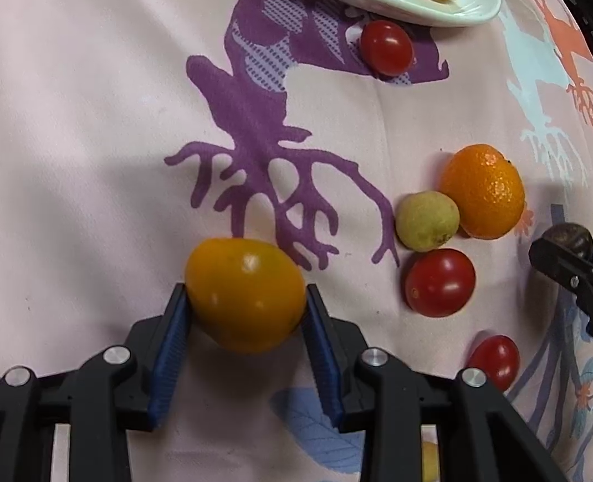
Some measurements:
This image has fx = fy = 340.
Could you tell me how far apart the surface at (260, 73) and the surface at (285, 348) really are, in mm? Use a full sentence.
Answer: A straight line from the surface at (260, 73) to the surface at (285, 348) would be 122 mm long.
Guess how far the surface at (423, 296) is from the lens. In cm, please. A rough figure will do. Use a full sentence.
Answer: The range from the camera to the surface at (423, 296) is 14 cm.
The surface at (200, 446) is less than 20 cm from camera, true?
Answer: yes
